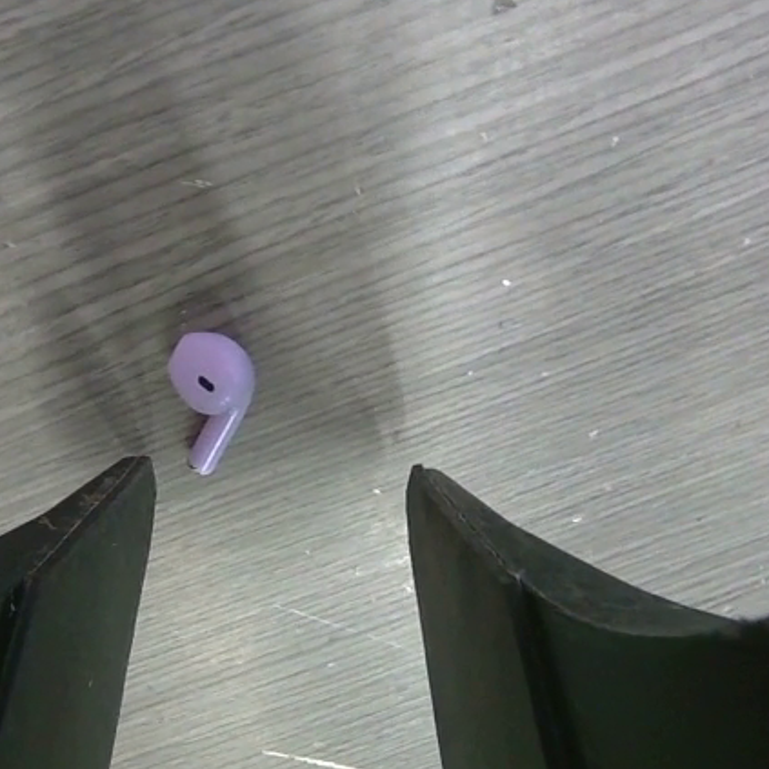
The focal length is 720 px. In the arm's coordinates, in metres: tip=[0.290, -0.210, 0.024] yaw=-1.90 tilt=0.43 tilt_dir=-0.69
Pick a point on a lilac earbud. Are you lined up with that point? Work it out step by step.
Lilac earbud: at (211, 371)
Going straight down, the gripper lands at: (270, 449)
Gap right in the image ≈ -0.012 m
Gap up in the image ≈ 0.026 m
Image right, in the arm's axes = (cos(yaw), sin(yaw)) = (cos(-1.90), sin(-1.90)) = (-0.323, -0.946)
Image up, in the arm's axes = (-sin(yaw), cos(yaw)) = (0.946, -0.323)
Move = gap right × image right + gap up × image up = -0.012 × (-0.323, -0.946) + 0.026 × (0.946, -0.323) = (0.028, 0.003) m
New position = tip + move = (0.290, -0.210) + (0.028, 0.003) = (0.318, -0.207) m
Distance to move = √(0.028² + 0.003²) = 0.028 m
Lined up (within 0.02 m)? 0.028 ≥ 0.02, so no
